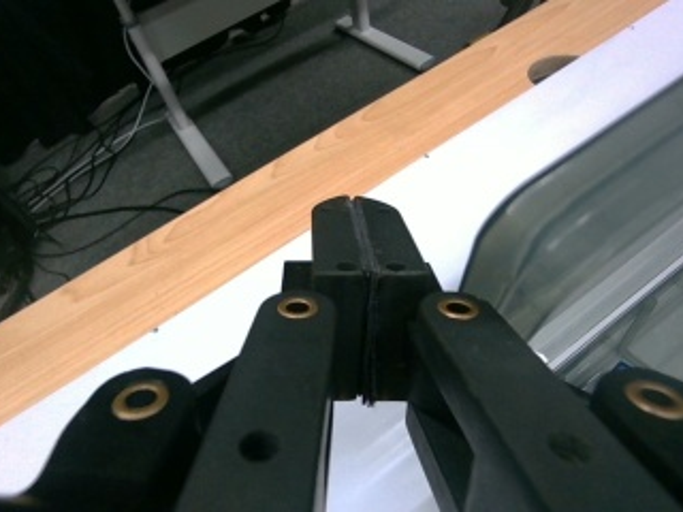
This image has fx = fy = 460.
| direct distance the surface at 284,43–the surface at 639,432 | 2021 mm |
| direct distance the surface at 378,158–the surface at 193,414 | 305 mm |
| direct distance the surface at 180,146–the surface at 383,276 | 1616 mm |
